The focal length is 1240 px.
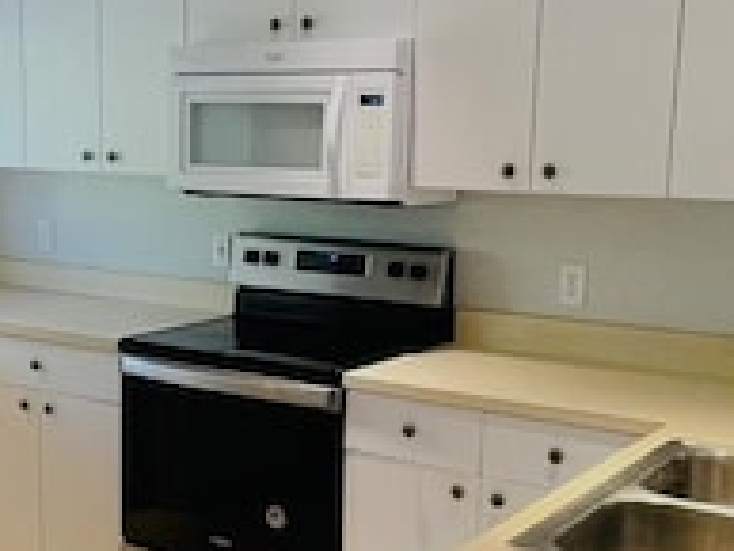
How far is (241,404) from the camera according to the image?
3227 millimetres

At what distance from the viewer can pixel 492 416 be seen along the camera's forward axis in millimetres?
2844

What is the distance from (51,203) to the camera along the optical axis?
427 cm

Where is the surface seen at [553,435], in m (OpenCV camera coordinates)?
(0.40, 0.36, 2.77)

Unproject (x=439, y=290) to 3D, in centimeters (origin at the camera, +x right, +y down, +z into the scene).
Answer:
(19, 5, 343)

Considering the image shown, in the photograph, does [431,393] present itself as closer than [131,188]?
Yes

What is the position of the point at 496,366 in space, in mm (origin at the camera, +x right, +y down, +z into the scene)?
(319, 235, 3177)

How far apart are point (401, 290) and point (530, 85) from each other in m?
0.74

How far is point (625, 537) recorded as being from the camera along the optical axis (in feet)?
7.12

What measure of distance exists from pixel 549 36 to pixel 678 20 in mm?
291

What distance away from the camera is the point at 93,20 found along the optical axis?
12.2ft

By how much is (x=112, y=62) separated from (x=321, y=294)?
3.08ft

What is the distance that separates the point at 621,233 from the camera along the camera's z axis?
3249 mm

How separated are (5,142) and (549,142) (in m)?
1.86

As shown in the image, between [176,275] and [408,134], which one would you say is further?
[176,275]

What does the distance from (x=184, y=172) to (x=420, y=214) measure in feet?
2.22

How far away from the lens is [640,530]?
2.18 metres

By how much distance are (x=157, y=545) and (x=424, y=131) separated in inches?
54.2

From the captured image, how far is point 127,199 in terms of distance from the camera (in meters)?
4.08

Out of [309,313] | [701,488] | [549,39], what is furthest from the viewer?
[309,313]

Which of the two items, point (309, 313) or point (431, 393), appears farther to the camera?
point (309, 313)

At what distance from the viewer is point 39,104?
3856 millimetres

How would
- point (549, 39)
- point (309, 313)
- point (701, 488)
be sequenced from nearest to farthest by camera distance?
point (701, 488)
point (549, 39)
point (309, 313)
